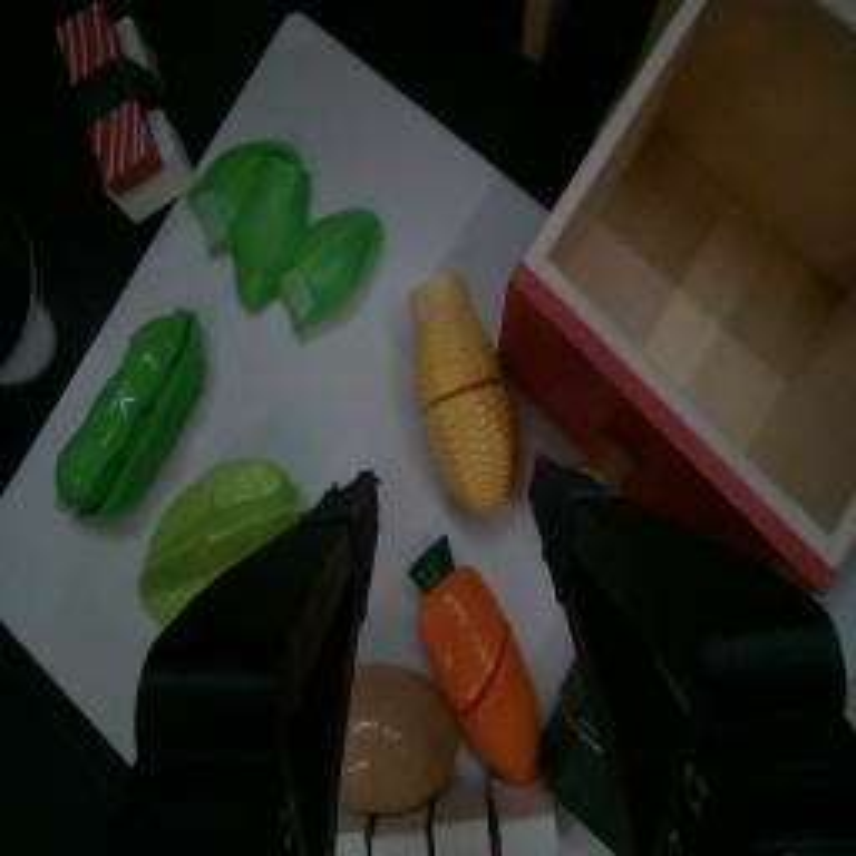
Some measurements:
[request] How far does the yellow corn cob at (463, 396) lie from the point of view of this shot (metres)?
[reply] 0.213 m
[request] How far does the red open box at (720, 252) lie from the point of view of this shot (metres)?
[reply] 0.247 m
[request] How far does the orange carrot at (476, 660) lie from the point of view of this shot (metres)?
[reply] 0.200 m
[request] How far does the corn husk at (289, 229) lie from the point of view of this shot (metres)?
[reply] 0.256 m
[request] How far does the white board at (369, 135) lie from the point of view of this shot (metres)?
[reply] 0.273 m
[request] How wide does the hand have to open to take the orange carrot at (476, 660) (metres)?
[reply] 0.031 m
